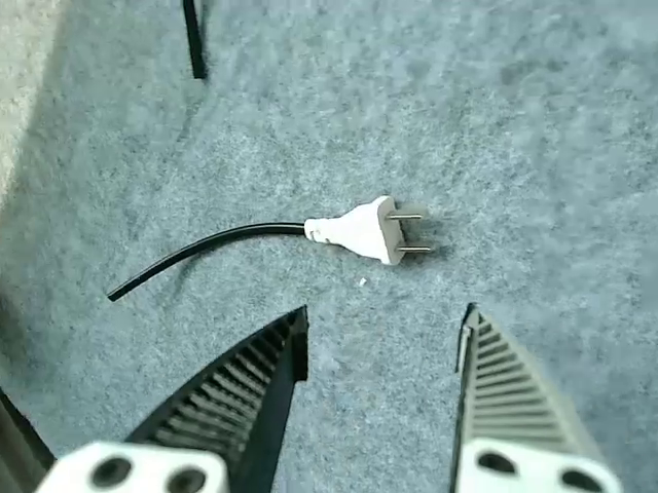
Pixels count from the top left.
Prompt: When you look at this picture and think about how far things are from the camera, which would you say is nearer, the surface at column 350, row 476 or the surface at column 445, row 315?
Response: The surface at column 445, row 315

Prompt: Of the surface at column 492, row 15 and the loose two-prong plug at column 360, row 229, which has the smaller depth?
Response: The surface at column 492, row 15

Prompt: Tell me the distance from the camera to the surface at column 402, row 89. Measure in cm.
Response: 15.6 centimeters

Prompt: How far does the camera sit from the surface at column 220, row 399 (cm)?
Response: 9.1 centimeters

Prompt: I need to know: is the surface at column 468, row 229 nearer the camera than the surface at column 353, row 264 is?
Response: Yep

